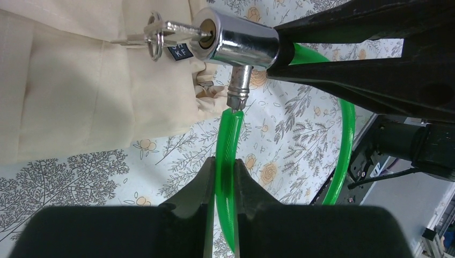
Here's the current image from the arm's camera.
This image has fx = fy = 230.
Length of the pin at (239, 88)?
2.2 centimetres.

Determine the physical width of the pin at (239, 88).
1.1 centimetres.

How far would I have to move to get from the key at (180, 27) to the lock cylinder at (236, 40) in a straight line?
2.4 centimetres.

